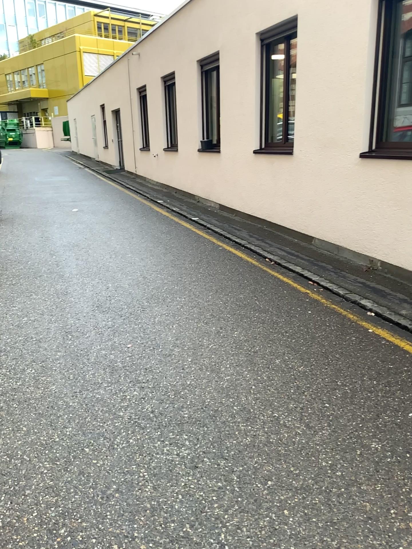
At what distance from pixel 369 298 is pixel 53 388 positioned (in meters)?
3.00

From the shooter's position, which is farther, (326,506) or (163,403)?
(163,403)

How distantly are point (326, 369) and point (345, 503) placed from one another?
1.21 m

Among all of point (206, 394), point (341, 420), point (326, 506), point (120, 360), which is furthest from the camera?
point (120, 360)

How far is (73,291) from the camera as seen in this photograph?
4.47 m

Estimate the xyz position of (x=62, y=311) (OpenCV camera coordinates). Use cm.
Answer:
(-126, 37, 401)

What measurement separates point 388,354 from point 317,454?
1360 millimetres

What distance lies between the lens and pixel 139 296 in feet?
14.5

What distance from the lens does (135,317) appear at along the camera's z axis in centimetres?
391

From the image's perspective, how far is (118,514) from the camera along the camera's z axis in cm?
190

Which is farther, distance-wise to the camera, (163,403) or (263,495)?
(163,403)

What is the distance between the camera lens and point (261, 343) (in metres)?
3.48

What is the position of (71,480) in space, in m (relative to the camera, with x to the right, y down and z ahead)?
(-0.61, 0.97, 2.08)

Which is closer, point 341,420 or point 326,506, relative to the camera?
point 326,506

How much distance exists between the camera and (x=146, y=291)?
4.52m

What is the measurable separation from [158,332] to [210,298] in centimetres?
90

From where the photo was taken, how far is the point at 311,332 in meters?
3.69

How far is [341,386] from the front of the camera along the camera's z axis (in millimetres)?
2891

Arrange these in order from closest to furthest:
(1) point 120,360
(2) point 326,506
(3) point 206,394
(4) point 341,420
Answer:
(2) point 326,506
(4) point 341,420
(3) point 206,394
(1) point 120,360

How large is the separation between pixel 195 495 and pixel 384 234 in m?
3.76

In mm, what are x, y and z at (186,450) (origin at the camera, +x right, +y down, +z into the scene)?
(-92, 912, 2287)

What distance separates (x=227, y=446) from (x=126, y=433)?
54cm

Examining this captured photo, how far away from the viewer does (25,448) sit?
7.48ft
